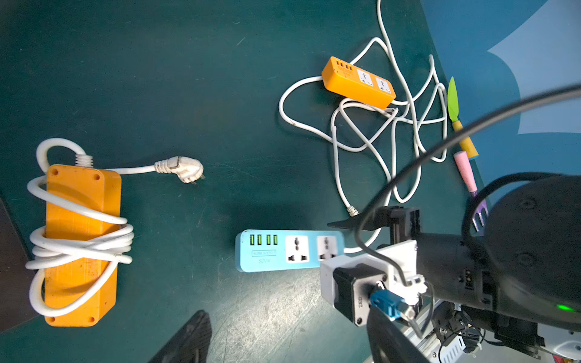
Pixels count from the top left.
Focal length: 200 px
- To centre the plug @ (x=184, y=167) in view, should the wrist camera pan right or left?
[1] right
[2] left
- [2] left
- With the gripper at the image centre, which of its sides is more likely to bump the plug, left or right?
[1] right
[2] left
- [2] left
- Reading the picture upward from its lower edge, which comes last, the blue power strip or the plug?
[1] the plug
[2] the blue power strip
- [1] the plug
